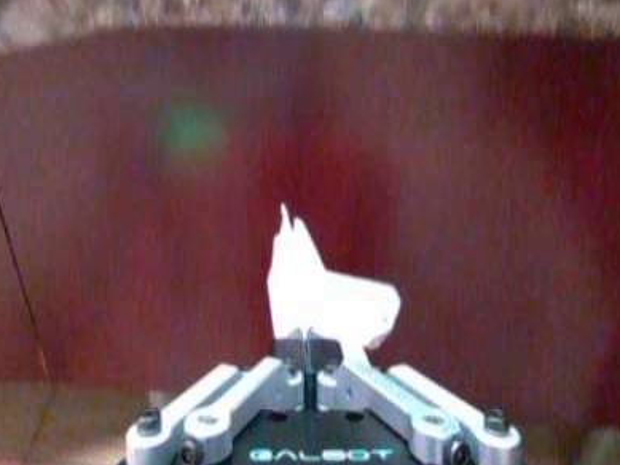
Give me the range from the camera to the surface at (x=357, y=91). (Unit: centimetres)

Somewhere near 44.3 centimetres.

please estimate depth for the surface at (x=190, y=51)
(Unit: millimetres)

Approximately 430 millimetres.

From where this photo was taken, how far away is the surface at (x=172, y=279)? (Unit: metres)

I'd say 0.549 metres.

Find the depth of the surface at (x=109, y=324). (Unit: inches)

The camera is 23.1 inches from the surface at (x=109, y=324).

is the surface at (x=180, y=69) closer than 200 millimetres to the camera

Nope.

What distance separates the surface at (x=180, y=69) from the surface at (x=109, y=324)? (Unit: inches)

I'd say 10.4 inches.

